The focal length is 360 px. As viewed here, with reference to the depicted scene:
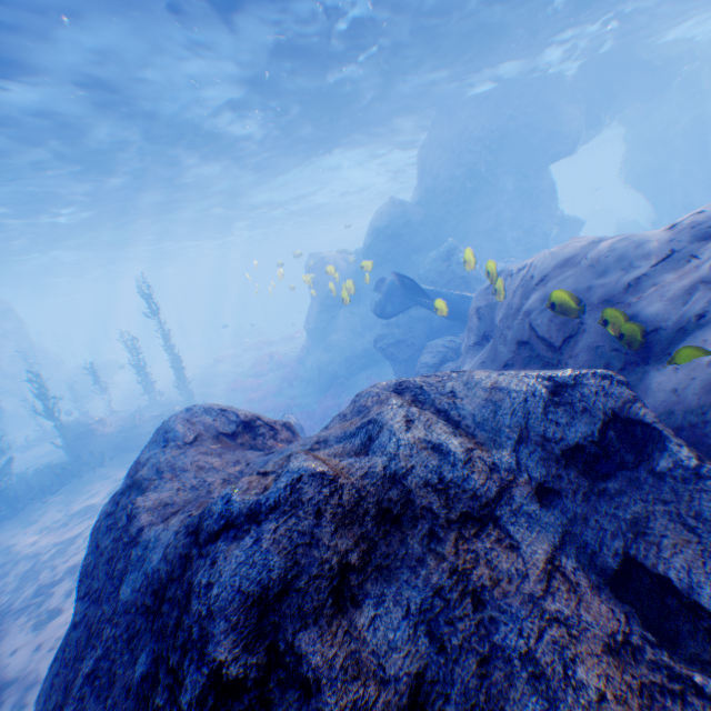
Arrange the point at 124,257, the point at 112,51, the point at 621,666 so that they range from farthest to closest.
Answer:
the point at 124,257, the point at 112,51, the point at 621,666

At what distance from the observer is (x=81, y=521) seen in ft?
31.3

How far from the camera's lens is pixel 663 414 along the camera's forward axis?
3.32m

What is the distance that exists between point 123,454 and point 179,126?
1452cm

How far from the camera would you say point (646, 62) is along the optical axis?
1953cm

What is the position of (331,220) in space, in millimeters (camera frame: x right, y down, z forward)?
(-3481, -19673, 51812)

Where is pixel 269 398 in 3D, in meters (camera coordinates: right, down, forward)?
(-5.35, 2.66, 22.09)

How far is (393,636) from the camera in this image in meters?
1.75

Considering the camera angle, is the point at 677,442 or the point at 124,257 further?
the point at 124,257

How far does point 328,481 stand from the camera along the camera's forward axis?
215 cm

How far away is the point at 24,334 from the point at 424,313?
3323 centimetres

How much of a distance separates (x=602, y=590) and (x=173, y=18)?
582 inches

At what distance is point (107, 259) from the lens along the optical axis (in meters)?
38.1

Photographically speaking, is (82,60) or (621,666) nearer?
(621,666)

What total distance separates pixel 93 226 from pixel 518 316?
30771mm

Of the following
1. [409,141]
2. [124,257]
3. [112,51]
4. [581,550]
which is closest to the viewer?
[581,550]

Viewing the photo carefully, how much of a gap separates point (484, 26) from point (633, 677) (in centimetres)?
1952

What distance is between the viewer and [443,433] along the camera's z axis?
277 cm

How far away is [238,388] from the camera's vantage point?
83.3 feet

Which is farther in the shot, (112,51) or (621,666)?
(112,51)

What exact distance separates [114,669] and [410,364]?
49.3 feet

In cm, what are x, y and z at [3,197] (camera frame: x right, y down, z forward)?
(-1754, -790, 1773)

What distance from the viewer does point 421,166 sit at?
22.0 meters
